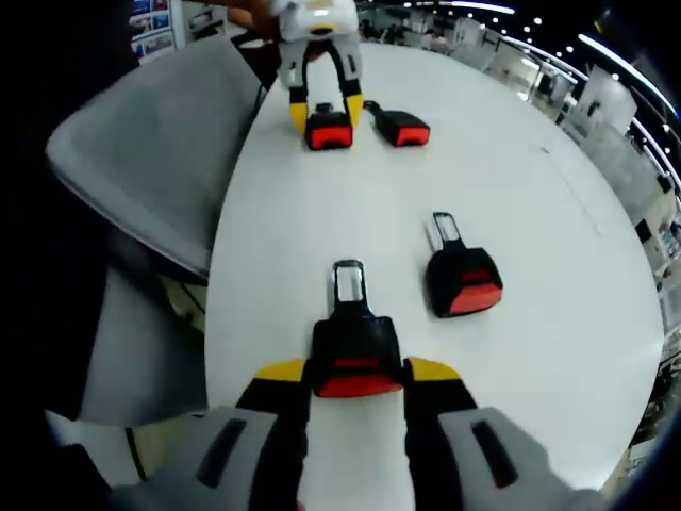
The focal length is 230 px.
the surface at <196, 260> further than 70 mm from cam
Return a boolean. true
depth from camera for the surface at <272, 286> around 15.4 cm
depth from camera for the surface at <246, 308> around 14.5 cm
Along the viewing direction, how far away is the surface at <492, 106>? around 41.6 cm
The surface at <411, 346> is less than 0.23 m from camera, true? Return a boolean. true
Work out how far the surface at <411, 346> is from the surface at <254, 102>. around 49.7 cm
